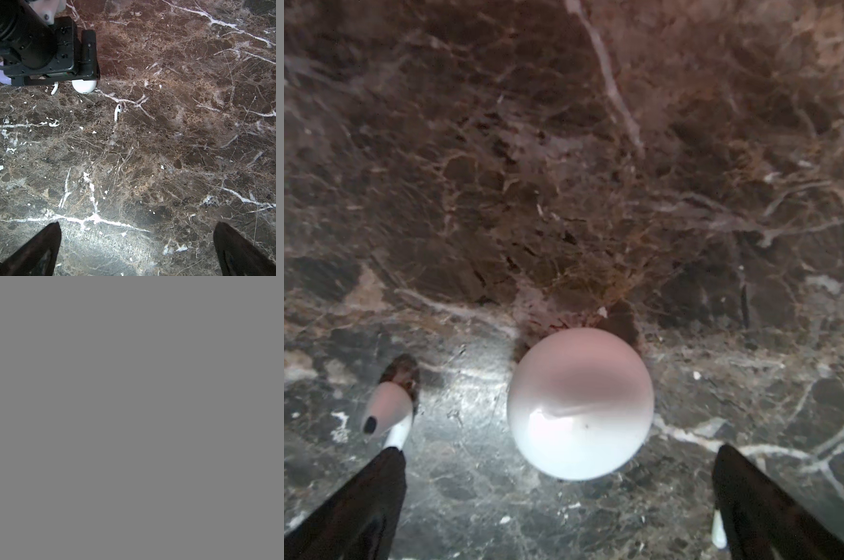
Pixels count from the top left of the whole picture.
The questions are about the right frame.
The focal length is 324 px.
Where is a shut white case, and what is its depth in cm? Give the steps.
Position in the image: (579, 403)
Opposite edges: (580, 328), (580, 480)
Size in the image = 480 - 328 = 152 px
Real size: about 5.0 cm
Distance from the camera = focal length * real size / size in the image = 324 * 5.0 / 152 = 10.7 cm
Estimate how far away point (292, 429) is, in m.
0.11
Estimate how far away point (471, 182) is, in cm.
10.1
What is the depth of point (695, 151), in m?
0.10
